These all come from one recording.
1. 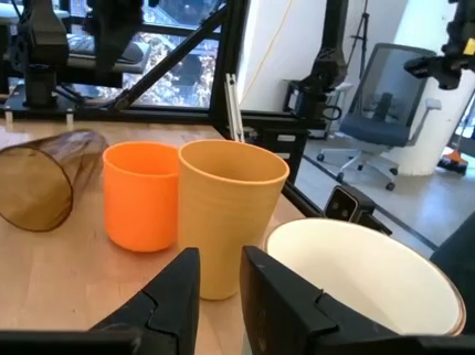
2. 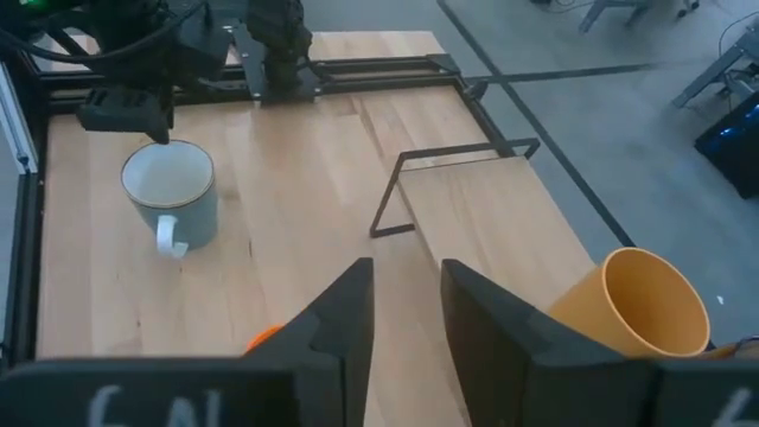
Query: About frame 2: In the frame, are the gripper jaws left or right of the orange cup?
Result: left
